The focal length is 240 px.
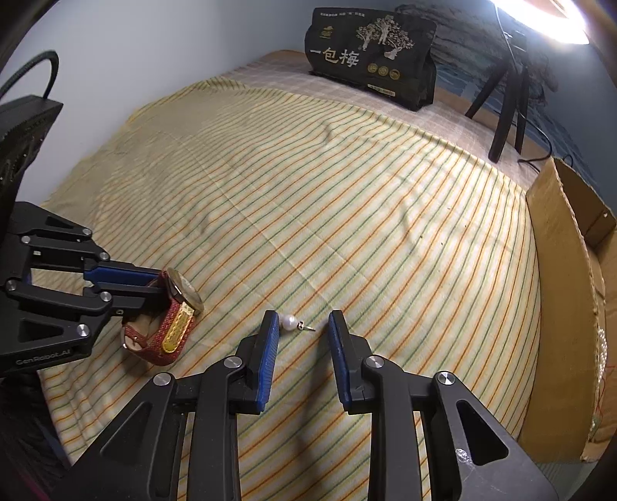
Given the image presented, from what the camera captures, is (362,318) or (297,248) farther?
(297,248)

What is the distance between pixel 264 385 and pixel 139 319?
102 mm

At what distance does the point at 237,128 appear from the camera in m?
0.238

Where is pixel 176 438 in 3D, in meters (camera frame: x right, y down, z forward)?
(-0.038, 0.054, 0.047)

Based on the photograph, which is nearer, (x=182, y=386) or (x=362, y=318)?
(x=182, y=386)

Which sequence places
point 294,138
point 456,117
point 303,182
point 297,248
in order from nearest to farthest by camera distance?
1. point 297,248
2. point 303,182
3. point 294,138
4. point 456,117

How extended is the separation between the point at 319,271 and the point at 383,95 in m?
0.311

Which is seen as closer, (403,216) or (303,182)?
(403,216)

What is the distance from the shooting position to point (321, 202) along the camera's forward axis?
0.551 ft

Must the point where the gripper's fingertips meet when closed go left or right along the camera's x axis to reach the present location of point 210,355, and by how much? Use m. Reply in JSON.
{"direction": "left", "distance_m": 0.054}

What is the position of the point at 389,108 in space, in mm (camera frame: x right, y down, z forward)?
(115, -200, 260)

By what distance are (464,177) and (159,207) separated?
0.282 m

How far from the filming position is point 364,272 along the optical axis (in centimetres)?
13.7

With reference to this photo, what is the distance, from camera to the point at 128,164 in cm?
23.0

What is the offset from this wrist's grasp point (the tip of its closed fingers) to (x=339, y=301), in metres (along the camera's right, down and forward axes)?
(0.019, -0.011, 0.000)

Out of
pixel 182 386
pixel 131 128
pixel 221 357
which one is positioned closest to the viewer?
pixel 182 386

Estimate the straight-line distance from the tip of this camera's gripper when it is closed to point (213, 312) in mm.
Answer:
55

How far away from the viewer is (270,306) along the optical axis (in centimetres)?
13.1

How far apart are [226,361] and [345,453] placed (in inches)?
3.08

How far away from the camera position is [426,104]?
0.279 metres

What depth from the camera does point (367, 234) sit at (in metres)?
0.151

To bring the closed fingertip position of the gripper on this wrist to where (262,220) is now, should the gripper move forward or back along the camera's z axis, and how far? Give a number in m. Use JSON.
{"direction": "forward", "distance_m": 0.034}

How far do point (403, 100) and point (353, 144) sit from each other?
16.1 cm

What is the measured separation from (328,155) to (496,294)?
6.98 inches

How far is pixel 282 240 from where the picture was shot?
6.03 inches

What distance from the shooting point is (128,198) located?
19.4 cm

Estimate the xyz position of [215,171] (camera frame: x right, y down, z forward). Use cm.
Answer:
(-8.0, -7.7, 19.8)
